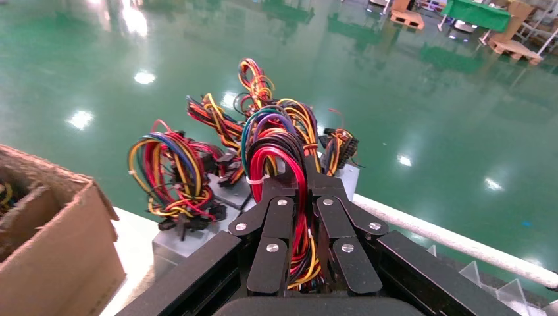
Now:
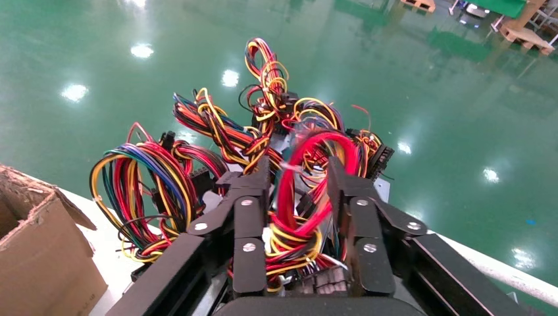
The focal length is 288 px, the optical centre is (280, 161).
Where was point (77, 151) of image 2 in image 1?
[89, 170]
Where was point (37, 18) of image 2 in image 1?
[51, 51]
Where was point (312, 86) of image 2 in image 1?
[309, 103]
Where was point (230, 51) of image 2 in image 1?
[228, 74]
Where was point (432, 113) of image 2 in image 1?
[426, 124]
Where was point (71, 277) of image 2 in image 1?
[100, 259]
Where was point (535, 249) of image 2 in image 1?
[531, 249]
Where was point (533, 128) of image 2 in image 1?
[526, 134]
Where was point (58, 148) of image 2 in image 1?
[71, 168]
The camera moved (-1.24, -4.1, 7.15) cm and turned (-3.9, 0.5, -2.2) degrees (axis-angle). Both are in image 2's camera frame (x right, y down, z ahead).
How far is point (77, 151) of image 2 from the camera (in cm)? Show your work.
In image 1: (89, 170)
Lens distortion: small
With the camera's turn undone = (89, 170) rotated by (3.9, -0.5, 2.2) degrees = (85, 143)
Disparity in x = 85 - 77 = 8 px, too small to triangulate
Depth ≈ 141.6 cm
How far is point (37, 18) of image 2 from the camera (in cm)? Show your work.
In image 1: (51, 51)
Lens distortion: small
With the camera's turn undone = (51, 51) rotated by (3.9, -0.5, 2.2) degrees = (45, 18)
Disparity in x = 45 - 37 = 8 px, too small to triangulate
Depth ≈ 207.9 cm
